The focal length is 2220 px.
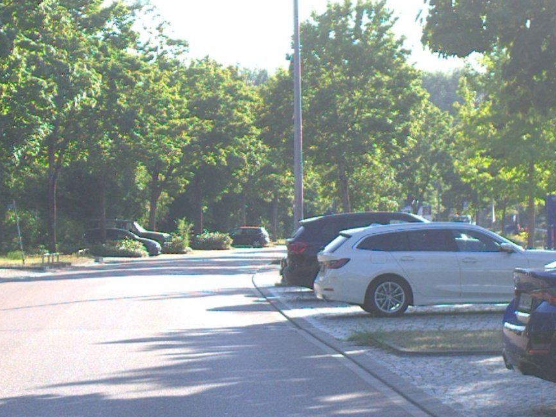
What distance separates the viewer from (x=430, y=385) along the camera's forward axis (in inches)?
806

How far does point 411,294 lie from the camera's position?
3445 centimetres

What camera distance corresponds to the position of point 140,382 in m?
21.2

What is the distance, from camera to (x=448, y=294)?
34.5 m

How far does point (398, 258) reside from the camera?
113 ft

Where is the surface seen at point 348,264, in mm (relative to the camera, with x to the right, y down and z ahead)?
(1102, 867, 34699)

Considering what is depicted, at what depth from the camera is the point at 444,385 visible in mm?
20432

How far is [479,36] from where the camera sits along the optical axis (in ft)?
85.9

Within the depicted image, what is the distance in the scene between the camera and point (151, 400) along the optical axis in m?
19.0

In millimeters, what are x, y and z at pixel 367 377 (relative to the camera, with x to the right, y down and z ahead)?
(878, 1644, 21726)

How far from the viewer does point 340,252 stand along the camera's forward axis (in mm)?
35218
